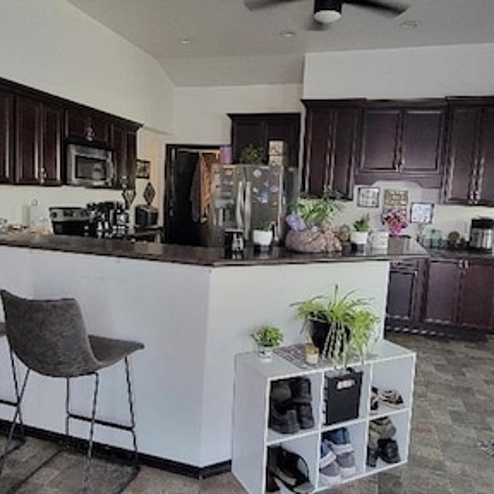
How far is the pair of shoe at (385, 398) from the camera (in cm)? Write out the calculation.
Edges: (370, 400), (404, 400)
Physical size parallel to the image plane ≈ 18.1 cm
Size in pixels = 404 − 370 = 34 px
Focal length ≈ 480 px
Depth = focal length × physical size ÷ size in pixels = 480 × 18.1 ÷ 34 = 255.5 cm
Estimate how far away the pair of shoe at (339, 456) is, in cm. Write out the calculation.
Edges: (334, 429), (339, 483)
Physical size parallel to the image plane ≈ 26.9 cm
Size in pixels = √((339 − 334)² + (483 − 429)²) = 54 px
Depth = focal length × physical size ÷ size in pixels = 480 × 26.9 ÷ 54 = 239.1 cm
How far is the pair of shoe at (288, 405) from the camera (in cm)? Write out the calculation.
Edges: (291, 377), (291, 433)
Physical size parallel to the image plane ≈ 26.4 cm
Size in pixels = 433 − 377 = 56 px
Depth = focal length × physical size ÷ size in pixels = 480 × 26.4 ÷ 56 = 226.3 cm
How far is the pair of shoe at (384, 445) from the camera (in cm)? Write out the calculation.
Edges: (385, 417), (385, 464)
Physical size parallel to the image plane ≈ 24.8 cm
Size in pixels = 464 − 417 = 47 px
Depth = focal length × physical size ÷ size in pixels = 480 × 24.8 ÷ 47 = 253.3 cm
